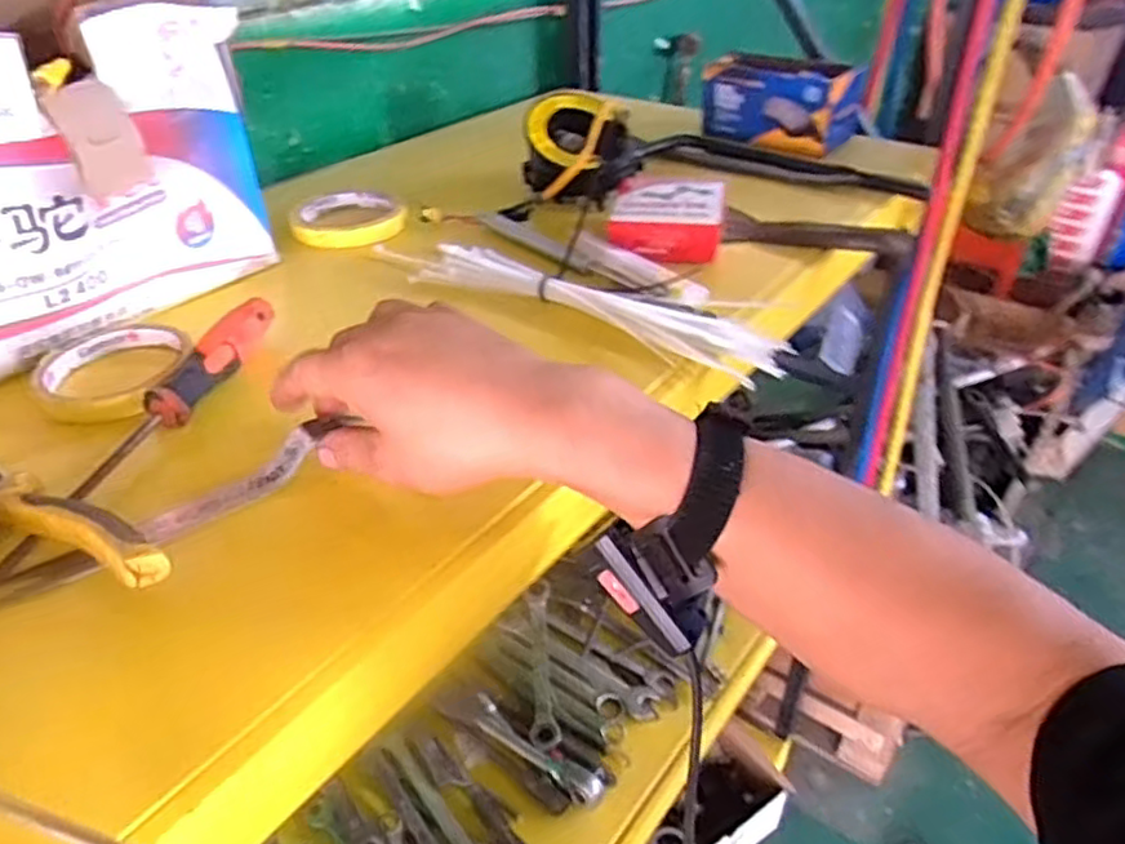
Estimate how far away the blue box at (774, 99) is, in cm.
80.1
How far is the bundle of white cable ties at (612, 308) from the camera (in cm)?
53.5
